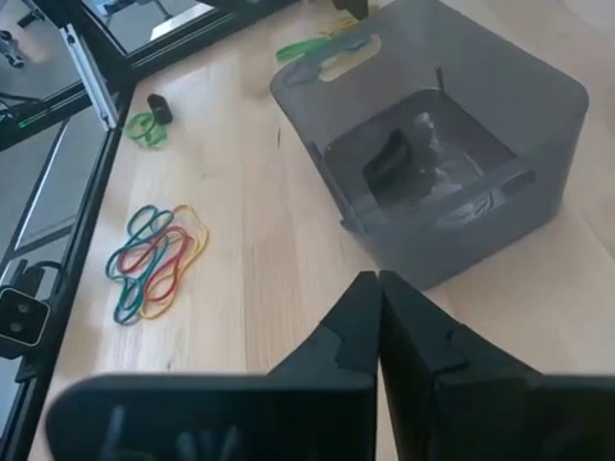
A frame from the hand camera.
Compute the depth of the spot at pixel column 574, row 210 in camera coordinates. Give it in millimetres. 244 mm
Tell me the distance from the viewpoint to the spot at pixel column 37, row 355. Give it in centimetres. 36.8 cm
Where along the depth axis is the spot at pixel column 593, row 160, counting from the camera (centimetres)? 25.7 cm
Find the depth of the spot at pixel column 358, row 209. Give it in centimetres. 31.6 cm
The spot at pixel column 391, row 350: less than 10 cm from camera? Yes
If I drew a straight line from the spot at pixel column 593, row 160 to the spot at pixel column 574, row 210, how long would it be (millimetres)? 42 mm
